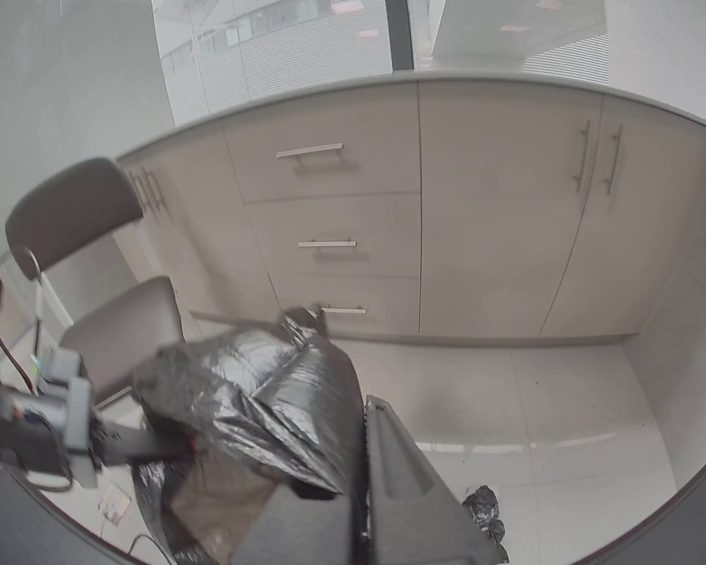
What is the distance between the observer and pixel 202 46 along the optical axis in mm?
753

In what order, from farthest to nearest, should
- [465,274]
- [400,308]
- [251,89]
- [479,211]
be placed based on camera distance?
[251,89] > [400,308] > [465,274] > [479,211]

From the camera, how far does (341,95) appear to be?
425 mm

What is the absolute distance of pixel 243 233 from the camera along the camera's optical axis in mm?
694

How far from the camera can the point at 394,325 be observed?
77.7cm

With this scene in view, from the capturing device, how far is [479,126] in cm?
40.3

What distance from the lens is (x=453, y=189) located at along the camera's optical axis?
19.38 inches

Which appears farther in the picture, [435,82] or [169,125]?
[169,125]

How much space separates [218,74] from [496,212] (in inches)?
47.63

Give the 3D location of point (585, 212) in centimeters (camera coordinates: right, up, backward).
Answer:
(51.6, 14.6, -43.6)

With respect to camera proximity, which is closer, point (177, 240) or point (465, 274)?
point (465, 274)

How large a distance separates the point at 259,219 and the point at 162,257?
541 millimetres

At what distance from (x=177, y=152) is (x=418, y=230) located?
0.674 m

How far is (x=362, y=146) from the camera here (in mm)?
481

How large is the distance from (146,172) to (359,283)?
75.3 centimetres

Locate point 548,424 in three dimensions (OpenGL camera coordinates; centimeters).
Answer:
(54.8, -40.9, -57.3)

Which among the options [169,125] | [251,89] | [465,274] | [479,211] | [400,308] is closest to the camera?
[479,211]

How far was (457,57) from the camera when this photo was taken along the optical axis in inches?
25.07

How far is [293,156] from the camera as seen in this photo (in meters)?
0.525

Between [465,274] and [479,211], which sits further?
[465,274]

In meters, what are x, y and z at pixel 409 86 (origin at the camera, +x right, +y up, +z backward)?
(0.103, 0.355, -0.389)

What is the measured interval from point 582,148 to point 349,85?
0.476 metres

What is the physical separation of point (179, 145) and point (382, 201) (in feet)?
1.852
